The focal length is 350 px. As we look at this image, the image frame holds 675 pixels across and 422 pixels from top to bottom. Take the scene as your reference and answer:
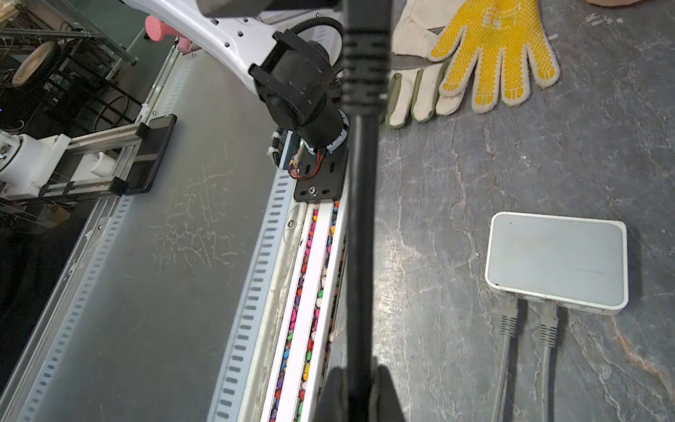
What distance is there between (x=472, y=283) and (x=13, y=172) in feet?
3.243

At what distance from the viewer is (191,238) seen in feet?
1.825

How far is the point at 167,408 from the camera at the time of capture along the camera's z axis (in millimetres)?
449

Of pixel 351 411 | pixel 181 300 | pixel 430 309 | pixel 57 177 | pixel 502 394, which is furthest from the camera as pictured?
pixel 57 177

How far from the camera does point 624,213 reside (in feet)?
0.972

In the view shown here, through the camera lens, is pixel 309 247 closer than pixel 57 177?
Yes

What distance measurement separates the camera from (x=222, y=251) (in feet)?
1.683

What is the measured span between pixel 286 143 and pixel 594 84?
1.325 ft

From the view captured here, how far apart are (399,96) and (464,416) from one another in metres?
0.348

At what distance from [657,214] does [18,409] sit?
34.31 inches

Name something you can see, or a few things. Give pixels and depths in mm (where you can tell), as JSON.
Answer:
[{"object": "white switch", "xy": [556, 259], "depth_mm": 289}, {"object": "black cable", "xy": [360, 214]}]

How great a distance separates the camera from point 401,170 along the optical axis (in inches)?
16.69

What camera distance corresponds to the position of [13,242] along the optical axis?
894mm

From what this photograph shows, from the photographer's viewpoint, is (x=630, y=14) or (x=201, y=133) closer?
(x=630, y=14)

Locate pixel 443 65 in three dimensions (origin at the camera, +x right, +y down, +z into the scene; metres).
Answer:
(0.142, -0.181, 0.443)

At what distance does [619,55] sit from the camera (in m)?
0.351

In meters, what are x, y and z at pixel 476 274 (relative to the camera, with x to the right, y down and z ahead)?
(0.137, 0.057, 0.337)

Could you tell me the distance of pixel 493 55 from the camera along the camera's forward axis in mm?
418
